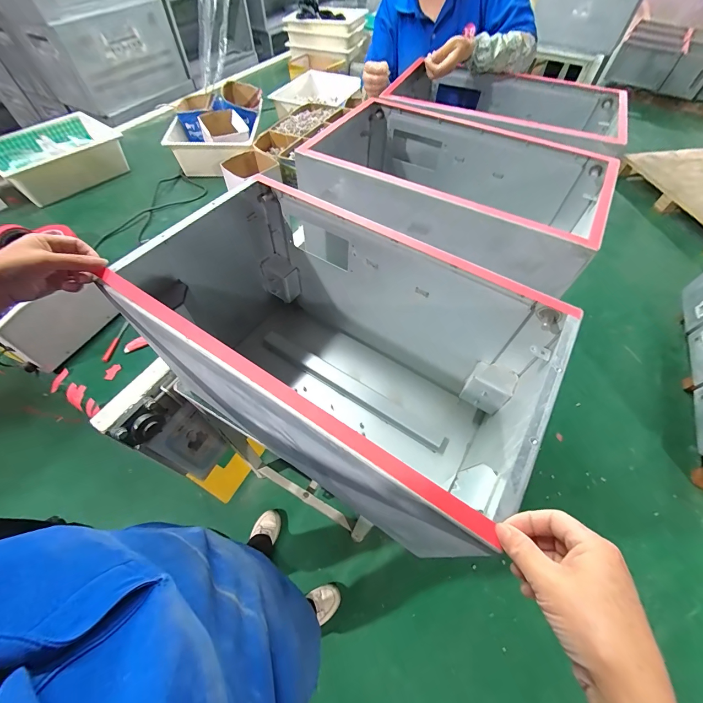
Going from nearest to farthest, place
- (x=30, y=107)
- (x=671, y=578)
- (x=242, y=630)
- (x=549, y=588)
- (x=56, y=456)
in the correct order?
(x=549, y=588), (x=242, y=630), (x=671, y=578), (x=56, y=456), (x=30, y=107)

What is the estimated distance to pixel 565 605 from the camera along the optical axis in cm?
18.9

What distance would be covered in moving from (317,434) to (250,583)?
249 mm

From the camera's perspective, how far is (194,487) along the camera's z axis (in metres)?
1.240

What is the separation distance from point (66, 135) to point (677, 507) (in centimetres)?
256.0

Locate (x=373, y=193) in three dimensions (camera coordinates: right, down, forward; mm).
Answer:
(39, -278, 563)

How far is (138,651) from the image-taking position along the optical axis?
0.189 m

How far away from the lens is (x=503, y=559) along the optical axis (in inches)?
43.45

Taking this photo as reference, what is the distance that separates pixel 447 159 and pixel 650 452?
1.467 meters

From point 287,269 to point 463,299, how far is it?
0.349 meters

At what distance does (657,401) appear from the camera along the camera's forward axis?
4.966 ft

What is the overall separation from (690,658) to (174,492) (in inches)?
71.67

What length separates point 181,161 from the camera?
106.0 cm

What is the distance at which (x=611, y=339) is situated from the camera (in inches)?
67.28

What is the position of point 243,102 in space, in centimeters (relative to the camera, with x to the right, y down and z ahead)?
(-39.4, -90.9, 117.2)

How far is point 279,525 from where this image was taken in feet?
3.789

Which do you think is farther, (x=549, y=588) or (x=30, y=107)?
(x=30, y=107)

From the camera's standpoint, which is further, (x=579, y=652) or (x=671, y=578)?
(x=671, y=578)

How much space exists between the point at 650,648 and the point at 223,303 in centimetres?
70.2

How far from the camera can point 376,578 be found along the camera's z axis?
1067mm

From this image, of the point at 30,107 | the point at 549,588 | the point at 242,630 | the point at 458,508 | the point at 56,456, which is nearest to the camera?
the point at 549,588

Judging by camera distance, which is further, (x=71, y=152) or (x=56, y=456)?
(x=56, y=456)

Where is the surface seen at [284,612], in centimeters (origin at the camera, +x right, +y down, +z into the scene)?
(-9.1, 35.3, 43.2)
